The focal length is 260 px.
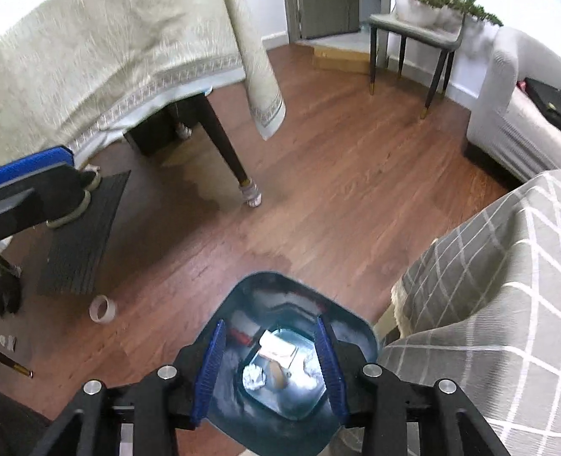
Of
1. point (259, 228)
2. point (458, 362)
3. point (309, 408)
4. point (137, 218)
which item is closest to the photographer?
point (458, 362)

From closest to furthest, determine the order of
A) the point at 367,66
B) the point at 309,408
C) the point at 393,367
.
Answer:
the point at 393,367, the point at 309,408, the point at 367,66

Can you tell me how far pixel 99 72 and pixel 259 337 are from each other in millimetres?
590

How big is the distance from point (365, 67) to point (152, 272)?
4.998 ft

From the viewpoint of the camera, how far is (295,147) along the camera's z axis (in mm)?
950

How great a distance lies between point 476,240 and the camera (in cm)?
18.9

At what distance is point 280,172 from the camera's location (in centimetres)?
88.1

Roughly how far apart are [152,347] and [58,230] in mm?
782

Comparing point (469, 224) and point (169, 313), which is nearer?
point (469, 224)

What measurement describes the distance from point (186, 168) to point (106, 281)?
0.512 meters

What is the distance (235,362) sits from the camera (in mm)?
514

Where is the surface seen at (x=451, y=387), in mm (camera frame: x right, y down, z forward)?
(57, 49, 59)

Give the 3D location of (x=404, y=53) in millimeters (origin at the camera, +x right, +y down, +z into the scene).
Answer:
(744, -1064, 1164)

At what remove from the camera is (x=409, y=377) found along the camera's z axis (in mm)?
141

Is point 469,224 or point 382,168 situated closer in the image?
point 469,224

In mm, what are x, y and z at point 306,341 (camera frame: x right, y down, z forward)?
(62, 259, 555)

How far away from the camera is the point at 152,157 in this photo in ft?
3.351

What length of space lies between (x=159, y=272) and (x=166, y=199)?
0.288 m

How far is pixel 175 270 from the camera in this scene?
70.6 centimetres

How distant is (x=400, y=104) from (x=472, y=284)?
124.5 centimetres

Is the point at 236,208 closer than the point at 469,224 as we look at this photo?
No

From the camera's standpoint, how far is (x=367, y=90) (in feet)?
3.932

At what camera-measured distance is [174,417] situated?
5.5 cm
